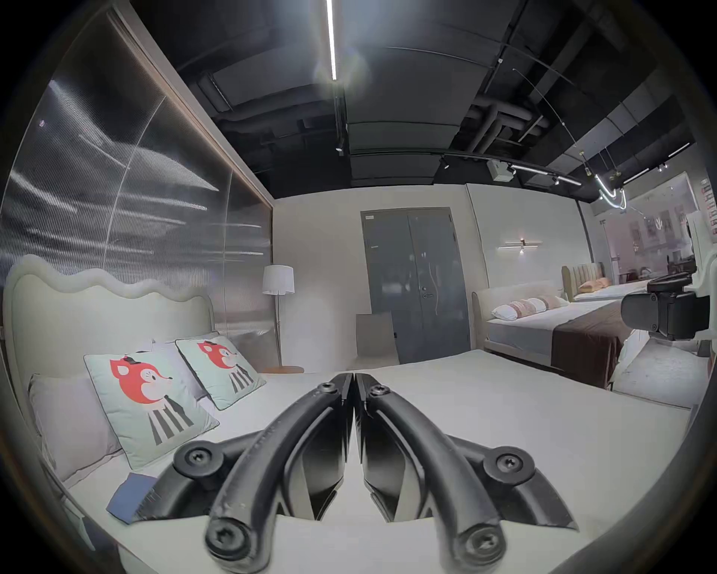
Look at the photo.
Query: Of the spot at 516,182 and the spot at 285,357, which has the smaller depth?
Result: the spot at 285,357
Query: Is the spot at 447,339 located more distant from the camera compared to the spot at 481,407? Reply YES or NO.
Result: YES
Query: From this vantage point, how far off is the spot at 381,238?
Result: 3.03 m
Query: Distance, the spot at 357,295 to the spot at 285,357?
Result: 1.36 m
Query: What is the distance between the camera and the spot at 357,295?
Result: 2.93 m
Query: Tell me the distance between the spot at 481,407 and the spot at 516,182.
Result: 4.57 m
